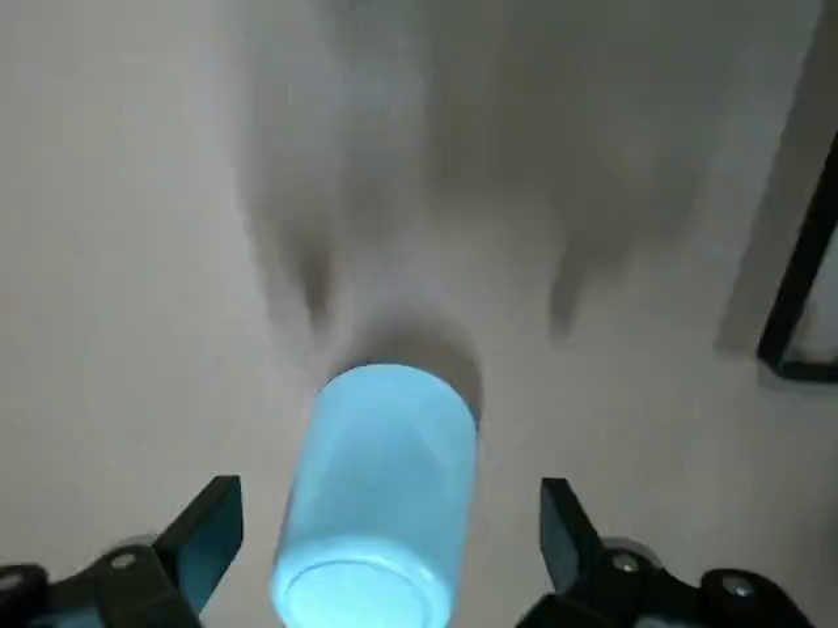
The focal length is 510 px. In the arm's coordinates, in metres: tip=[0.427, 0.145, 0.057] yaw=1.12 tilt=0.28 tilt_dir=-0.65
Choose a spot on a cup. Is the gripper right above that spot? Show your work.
Cup: at (380, 484)
Where the gripper would land: (394, 485)
Offset right in the picture ≈ -0.004 m
Offset up in the picture ≈ 0.003 m
Picture right, in the arm's axes = (cos(yaw), sin(yaw)) = (cos(1.12), sin(1.12)) = (0.436, 0.900)
Picture up, in the arm's axes = (-sin(yaw), cos(yaw)) = (-0.900, 0.436)
Move = offset right × picture right + offset up × picture up = -0.004 × (0.436, 0.900) + 0.003 × (-0.900, 0.436) = (-0.004, -0.002) m
New position = tip + move = (0.427, 0.145) + (-0.004, -0.002) = (0.423, 0.143) m
Distance to move = √((-0.004)² + (-0.002)²) = 0.004 m
Lined up (within 0.02 m)? 0.004 < 0.02, so yes
